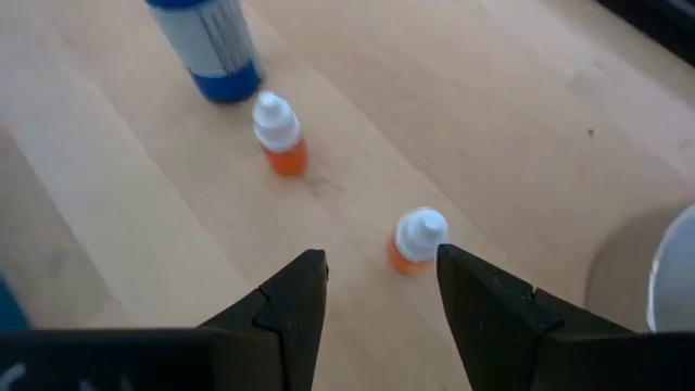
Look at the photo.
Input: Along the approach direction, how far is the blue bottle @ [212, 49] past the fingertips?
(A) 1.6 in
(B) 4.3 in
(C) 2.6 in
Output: C
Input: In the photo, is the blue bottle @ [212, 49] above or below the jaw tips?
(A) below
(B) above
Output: B
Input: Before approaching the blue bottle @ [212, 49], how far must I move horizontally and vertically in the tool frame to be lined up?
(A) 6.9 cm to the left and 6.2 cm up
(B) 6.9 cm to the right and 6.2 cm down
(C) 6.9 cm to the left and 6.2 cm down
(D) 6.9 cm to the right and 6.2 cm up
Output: A
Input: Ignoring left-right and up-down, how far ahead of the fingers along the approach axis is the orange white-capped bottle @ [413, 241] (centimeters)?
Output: 1.3 cm
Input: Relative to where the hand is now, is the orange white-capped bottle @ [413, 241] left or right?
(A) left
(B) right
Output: B
